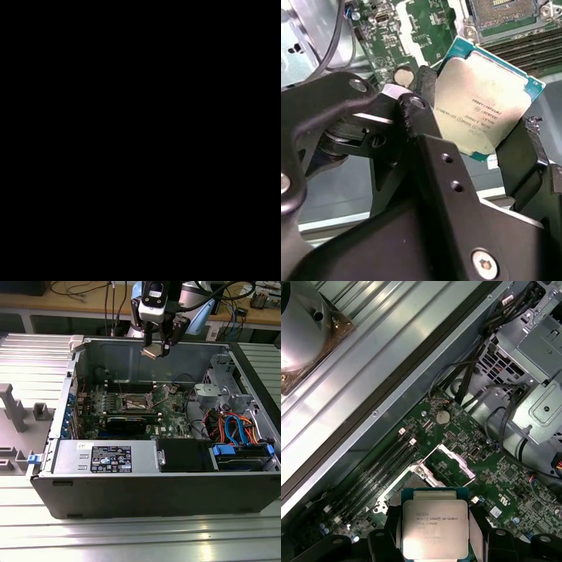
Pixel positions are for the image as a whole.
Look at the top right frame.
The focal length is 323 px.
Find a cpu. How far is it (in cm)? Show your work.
Pixel: (485, 111)
Opposite edges: (436, 79), (515, 125)
Apparent span = √((515 - 436)² + (125 - 79)²) = 91 px
Actual span ≈ 4.1 cm
Depth = focal length × actual span / apparent span = 323 × 4.1 / 91 = 14.6 cm
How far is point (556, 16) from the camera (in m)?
0.296
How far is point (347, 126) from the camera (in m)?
0.105
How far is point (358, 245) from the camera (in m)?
0.061
